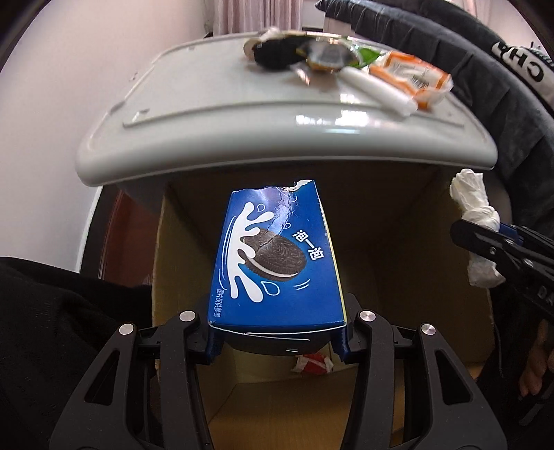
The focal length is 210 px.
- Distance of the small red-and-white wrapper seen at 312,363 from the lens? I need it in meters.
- The depth is 0.351 m.
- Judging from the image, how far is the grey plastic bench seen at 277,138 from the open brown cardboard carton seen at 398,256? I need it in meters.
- The distance is about 0.334 m.
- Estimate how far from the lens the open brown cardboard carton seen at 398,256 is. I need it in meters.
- Around 0.366 m.
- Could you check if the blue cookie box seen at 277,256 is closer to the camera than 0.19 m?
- Yes
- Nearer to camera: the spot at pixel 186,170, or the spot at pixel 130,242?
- The spot at pixel 186,170 is in front.
